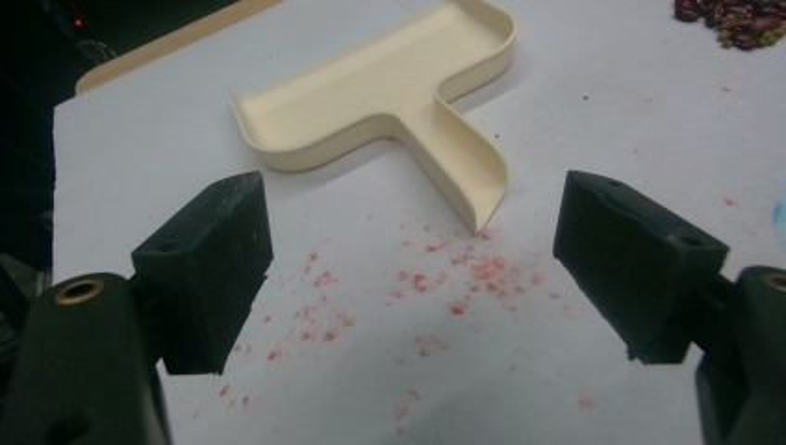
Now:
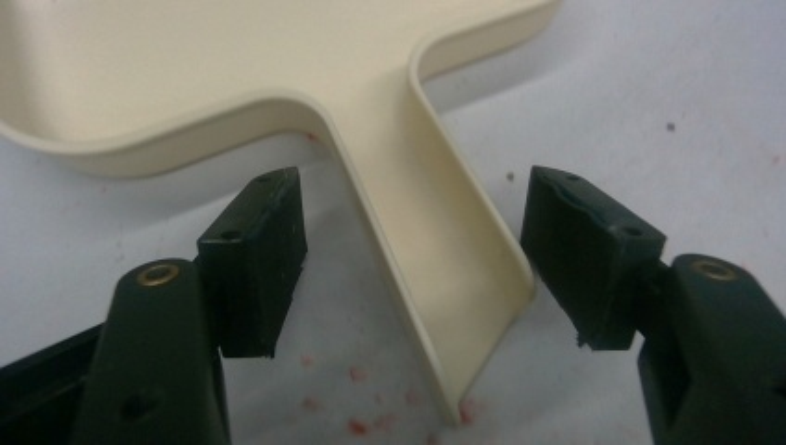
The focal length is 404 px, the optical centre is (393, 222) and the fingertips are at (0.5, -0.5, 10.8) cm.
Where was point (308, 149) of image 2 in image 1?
[389, 146]
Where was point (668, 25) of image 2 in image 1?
[578, 53]
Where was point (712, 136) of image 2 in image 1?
[611, 97]
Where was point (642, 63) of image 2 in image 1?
[565, 73]
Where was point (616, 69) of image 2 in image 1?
[550, 78]
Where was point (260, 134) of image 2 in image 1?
[366, 141]
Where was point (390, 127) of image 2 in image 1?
[431, 123]
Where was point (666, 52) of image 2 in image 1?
[578, 65]
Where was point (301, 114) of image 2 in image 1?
[388, 123]
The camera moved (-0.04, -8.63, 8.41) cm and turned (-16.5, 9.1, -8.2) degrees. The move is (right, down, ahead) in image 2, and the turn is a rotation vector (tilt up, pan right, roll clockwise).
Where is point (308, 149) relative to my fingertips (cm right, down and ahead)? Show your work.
In image 1: (389, 146)
Lens distortion: small
Without the rotation = (389, 146) rotated by (16.5, -9.1, 8.2) degrees = (341, 8)
Disparity in y = 8 − 149 = -141 px
Pixels from centre = 8 − 222 = -214 px
Depth = (focal length × move down − pixels from centre × move ahead) / disparity = (404 × (-8.63) − (-214) × 8.41) / (-141) = (-3486.52 − (-1799.74)) / (-141) = -1686.78 / (-141) = 12.0 cm
Right of the camera = (x − centre x) × depth / focal length = (308 − 393) × 12.0 / 404 = -2.5 cm
Down from the camera = (y − centre y) × depth / focal length = (149 − 222) × 12.0 / 404 = -2.2 cm
From the fingertips = (right, down, depth) − fingertips = (-2.5, -2.2, 12.0) − (0.5, -0.5, 10.8) = (-3.0, -1.7, 1.2) cm
Between the fingers? no
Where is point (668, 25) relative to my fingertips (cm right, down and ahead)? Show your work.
In image 1: (578, 53)
Lens distortion: small
Without the rotation = (578, 53) rotated by (16.5, -9.1, 8.2) degrees = (561, -59)
Disparity in x = 561 − 668 = -107 px
Pixels from centre = 561 − 393 = 168 px
Depth = (focal length × move right − pixels from centre × move ahead) / disparity = (404 × (-0.04) − 168 × 8.41) / (-107) = (-16.16 − 1412.88) / (-107) = -1429.04 / (-107) = 13.4 cm
Right of the camera ≈ 9.2 cm
Down from the camera ≈ -6.7 cm
From the fingertips = (right, down, depth) − fingertips = (9.2, -6.7, 13.4) − (0.5, -0.5, 10.8) = (8.7, -6.2, 2.6) cm
Between the fingers? no
